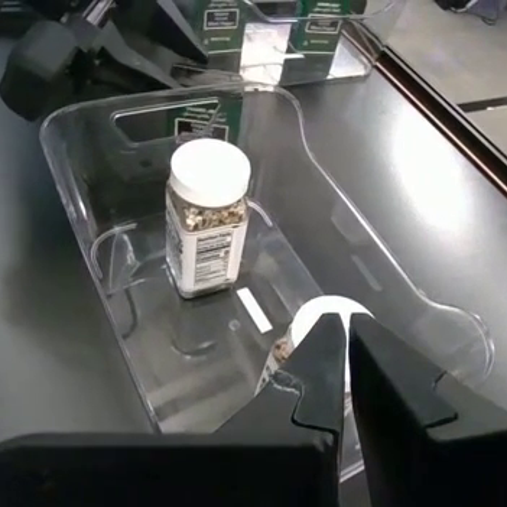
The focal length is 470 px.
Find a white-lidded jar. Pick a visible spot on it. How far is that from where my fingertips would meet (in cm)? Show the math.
Where the fingertips would meet: pixel (357, 337), depth: about 10.9 cm
White-lidded jar: pixel (211, 165), depth: about 27.2 cm
Ahead = object depth - fingertip depth = 27.2 - 10.9 = 16.3 cm
Right of the fingertips: about -6.8 cm
Down from the fingertips: about -7.2 cm
Distance = sqrt(ahead^2 + right^2 + down^2) = sqrt(16.3^2 + (-6.8)^2 + (-7.2)^2) = 19.1 cm
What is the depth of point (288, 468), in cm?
3.4
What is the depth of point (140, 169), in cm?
34.2
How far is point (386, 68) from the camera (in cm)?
61.7
